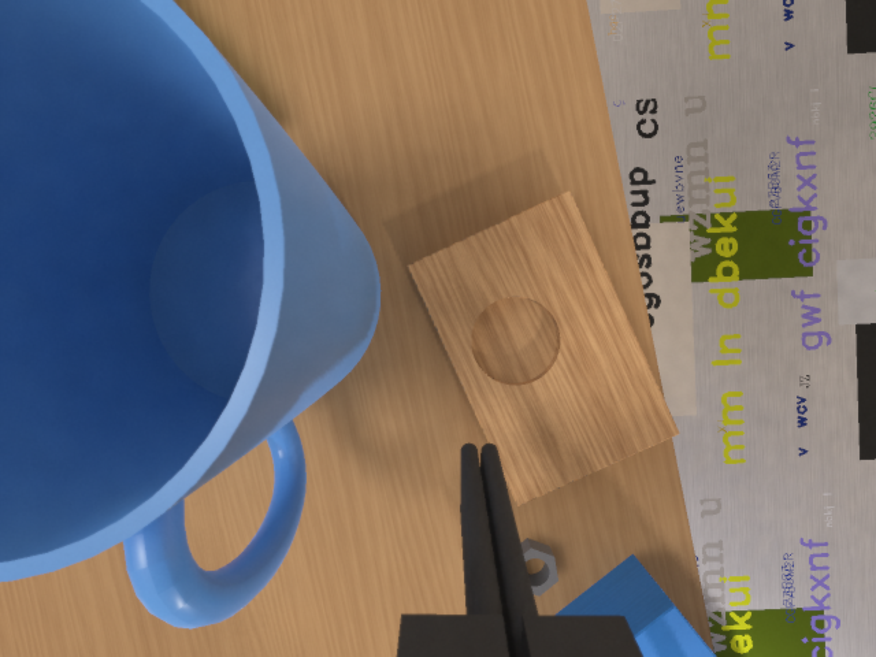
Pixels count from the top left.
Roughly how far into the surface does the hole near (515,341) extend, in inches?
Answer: 0.2 inches
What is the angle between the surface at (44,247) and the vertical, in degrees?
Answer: 1 deg
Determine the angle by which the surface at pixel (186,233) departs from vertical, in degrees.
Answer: 90 deg
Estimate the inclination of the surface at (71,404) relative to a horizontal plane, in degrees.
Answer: 89 deg
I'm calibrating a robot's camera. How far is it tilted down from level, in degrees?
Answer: 88 deg
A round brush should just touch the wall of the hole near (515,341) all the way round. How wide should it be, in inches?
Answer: 1.3 inches
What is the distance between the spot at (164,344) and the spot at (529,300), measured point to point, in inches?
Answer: 5.4 inches
